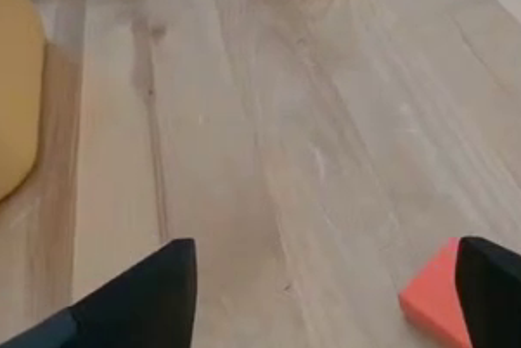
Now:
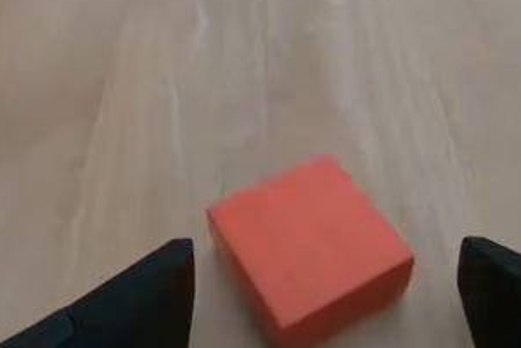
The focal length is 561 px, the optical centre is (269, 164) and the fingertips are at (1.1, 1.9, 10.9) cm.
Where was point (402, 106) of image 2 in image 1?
[483, 180]
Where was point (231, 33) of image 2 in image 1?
[342, 160]
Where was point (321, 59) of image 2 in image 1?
[414, 160]
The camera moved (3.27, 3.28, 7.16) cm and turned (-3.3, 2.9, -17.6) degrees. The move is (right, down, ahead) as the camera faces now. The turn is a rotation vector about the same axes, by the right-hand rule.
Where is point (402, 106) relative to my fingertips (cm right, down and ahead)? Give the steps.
Match in image 1: (483, 180)
Lens distortion: small
Without the rotation = (483, 180) rotated by (3.3, -2.9, 17.6) degrees = (441, 207)
Shift in y = 207 − 106 = 101 px
Pixels from centre = 207 − 164 = 43 px
Depth = (focal length × move down − pixels from centre × move ahead) ÷ shift = (561 × 3.28 − 43 × 7.16) ÷ 101 = (1840.08 − 307.88) ÷ 101 = 1532.2 ÷ 101 = 15.2 cm
Right of the camera = (x − centre x) × depth ÷ focal length = (402 − 269) × 15.2 ÷ 561 = 3.6 cm
Down from the camera = (y − centre y) × depth ÷ focal length = (106 − 164) × 15.2 ÷ 561 = -1.6 cm
From the fingertips = (right, down, depth) − fingertips = (3.6, -1.6, 15.2) − (1.1, 1.9, 10.9) = (2.5, -3.5, 4.3) cm
Between the fingers? no
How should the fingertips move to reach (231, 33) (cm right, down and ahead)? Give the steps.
Match in image 1: (342, 160)
Lens distortion: small
Without the rotation = (342, 160) rotated by (3.3, -2.9, 17.6) degrees = (316, 146)
Shift in y = 146 − 33 = 113 px
Pixels from centre = 146 − 164 = -18 px
Depth = (focal length × move down − pixels from centre × move ahead) ÷ shift = (561 × 3.28 − (-18) × 7.16) ÷ 113 = (1840.08 − (-128.88)) ÷ 113 = 1968.96 ÷ 113 = 17.4 cm
Right of the camera = (x − centre x) × depth ÷ focal length = (231 − 269) × 17.4 ÷ 561 = -1.2 cm
Down from the camera = (y − centre y) × depth ÷ focal length = (33 − 164) × 17.4 ÷ 561 = -4.1 cm
From the fingertips = (right, down, depth) − fingertips = (-1.2, -4.1, 17.4) − (1.1, 1.9, 10.9) = (-2.3, -6.0, 6.5) cm
Between the fingers? no
